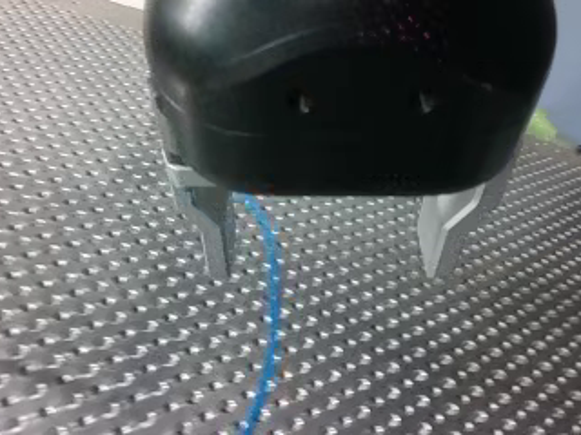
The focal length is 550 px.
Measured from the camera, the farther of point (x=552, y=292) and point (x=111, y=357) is point (x=552, y=292).
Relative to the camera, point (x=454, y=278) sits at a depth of 18.1 inches.
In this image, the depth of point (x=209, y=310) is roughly 14.3 inches.
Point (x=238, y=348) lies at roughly 13.6 inches from the camera.
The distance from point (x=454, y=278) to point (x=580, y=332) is 4.2 inches.
